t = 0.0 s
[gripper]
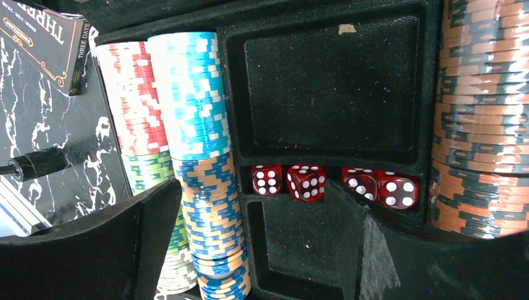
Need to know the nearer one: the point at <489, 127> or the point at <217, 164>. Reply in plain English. In the comparison between the point at <489, 127> and the point at <217, 164>, the closer to the camera is the point at <489, 127>.
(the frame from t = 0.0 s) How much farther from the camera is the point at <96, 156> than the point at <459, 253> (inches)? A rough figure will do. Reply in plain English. The depth gap between the point at <459, 253> and the farther point at <96, 156> is 9 inches.
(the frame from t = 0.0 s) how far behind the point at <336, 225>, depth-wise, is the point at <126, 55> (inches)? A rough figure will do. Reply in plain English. Along the depth axis, the point at <126, 55> lies beyond the point at <336, 225> by 1 inch.
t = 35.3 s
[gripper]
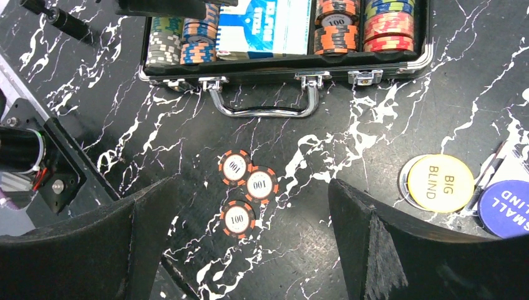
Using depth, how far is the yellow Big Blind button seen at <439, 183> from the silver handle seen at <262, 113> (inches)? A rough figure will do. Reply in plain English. As the crow flies, the yellow Big Blind button seen at <439, 183> to the silver handle seen at <262, 113> is 7 inches.
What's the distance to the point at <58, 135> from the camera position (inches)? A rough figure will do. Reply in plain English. The point at <58, 135> appears at a camera distance of 15 inches.
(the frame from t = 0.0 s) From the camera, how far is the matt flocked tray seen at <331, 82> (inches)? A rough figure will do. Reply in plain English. The distance from the camera to the matt flocked tray seen at <331, 82> comes out to 6 inches.
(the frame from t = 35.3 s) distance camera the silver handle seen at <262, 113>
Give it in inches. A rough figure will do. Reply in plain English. The silver handle seen at <262, 113> appears at a camera distance of 11 inches.
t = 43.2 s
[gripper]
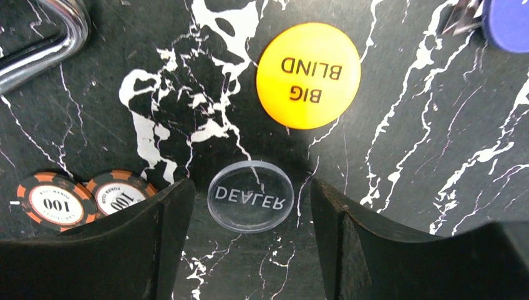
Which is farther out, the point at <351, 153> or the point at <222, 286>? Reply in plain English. From the camera's viewpoint, the farther of the point at <351, 153> and the point at <222, 286> is the point at <222, 286>.
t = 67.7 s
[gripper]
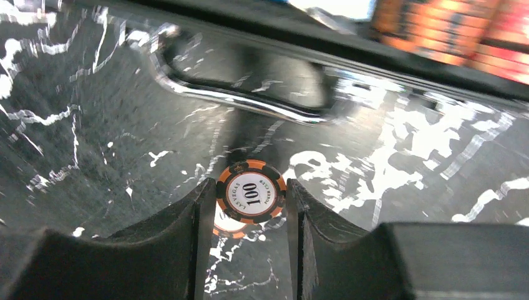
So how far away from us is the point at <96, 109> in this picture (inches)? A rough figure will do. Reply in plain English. From where the picture was taken, the point at <96, 109> is about 7 inches away.
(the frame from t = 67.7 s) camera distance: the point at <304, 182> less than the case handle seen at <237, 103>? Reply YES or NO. NO.
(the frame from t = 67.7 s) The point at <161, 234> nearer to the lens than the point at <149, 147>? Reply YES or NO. YES.
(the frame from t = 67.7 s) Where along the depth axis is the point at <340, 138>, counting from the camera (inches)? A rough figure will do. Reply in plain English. From where the picture was taken, the point at <340, 138> is about 7 inches away.
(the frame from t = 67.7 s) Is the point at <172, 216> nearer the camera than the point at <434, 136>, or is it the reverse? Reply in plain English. Comparing the point at <172, 216> with the point at <434, 136>, the nearer to the camera is the point at <172, 216>.
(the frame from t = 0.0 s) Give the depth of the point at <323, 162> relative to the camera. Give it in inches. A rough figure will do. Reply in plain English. The point at <323, 162> sits 6 inches from the camera.
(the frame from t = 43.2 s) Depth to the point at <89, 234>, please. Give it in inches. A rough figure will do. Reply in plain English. The camera sees the point at <89, 234> at a depth of 3 inches.
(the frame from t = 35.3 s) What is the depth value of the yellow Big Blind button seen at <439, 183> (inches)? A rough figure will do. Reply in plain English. The camera sees the yellow Big Blind button seen at <439, 183> at a depth of 9 inches.
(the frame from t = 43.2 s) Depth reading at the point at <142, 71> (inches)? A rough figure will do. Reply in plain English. Looking through the camera, the point at <142, 71> is about 5 inches away.
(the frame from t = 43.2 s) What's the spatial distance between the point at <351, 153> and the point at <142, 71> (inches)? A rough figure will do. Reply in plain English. The 3D distance between the point at <351, 153> and the point at <142, 71> comes to 4 inches.
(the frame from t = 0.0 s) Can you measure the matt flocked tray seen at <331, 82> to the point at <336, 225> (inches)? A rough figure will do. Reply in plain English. The vector from the matt flocked tray seen at <331, 82> to the point at <336, 225> has a length of 3 inches.
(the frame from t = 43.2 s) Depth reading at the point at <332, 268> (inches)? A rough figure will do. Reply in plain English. Looking through the camera, the point at <332, 268> is about 4 inches away.
